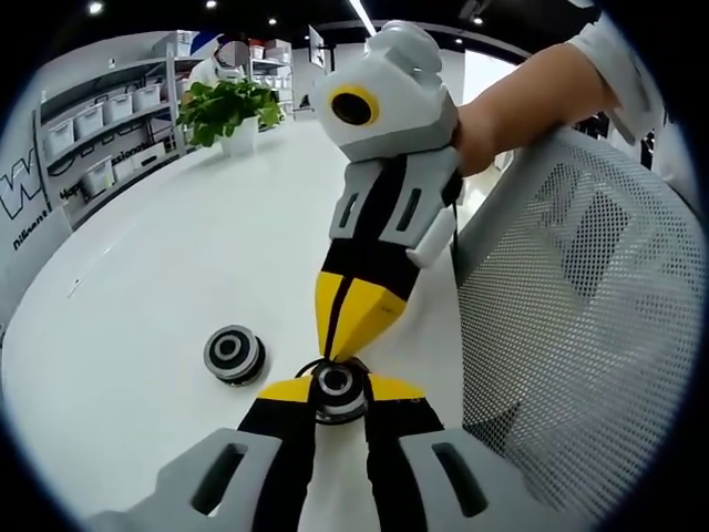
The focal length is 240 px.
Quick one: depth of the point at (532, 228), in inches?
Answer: 6.5 inches
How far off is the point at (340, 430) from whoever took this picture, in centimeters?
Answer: 11.7 centimeters
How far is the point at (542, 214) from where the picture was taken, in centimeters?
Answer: 15.5 centimeters
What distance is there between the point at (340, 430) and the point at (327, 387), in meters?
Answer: 0.031 meters
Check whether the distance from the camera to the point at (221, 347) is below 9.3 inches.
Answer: Yes
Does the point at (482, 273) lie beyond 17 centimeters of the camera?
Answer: Yes
